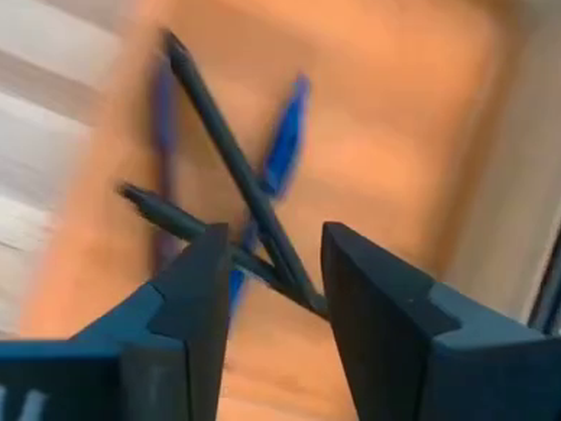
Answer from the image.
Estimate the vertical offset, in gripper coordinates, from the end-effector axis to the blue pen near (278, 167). down by 1.0 in
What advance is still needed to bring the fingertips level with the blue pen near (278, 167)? ~4.6 in
